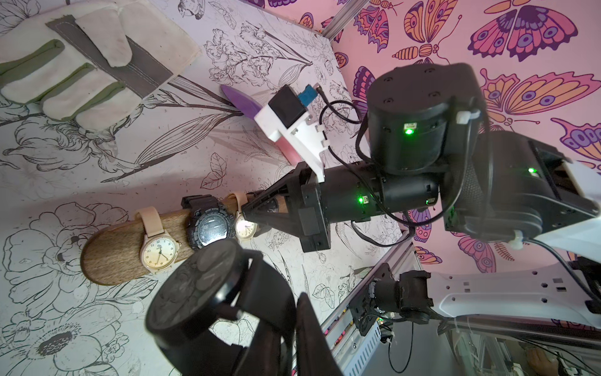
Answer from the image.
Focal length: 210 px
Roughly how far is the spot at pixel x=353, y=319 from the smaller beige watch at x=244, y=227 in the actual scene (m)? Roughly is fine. 0.36 metres.
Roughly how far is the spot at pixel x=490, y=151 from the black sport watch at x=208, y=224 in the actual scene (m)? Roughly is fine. 0.27 metres.
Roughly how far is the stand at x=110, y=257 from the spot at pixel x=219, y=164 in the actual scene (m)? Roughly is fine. 0.21 metres.
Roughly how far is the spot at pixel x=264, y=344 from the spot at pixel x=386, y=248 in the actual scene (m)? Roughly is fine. 0.65 metres.
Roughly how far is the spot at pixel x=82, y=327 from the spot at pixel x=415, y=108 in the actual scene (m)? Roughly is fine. 0.36 metres.
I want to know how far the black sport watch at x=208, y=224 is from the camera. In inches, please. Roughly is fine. 9 inches.
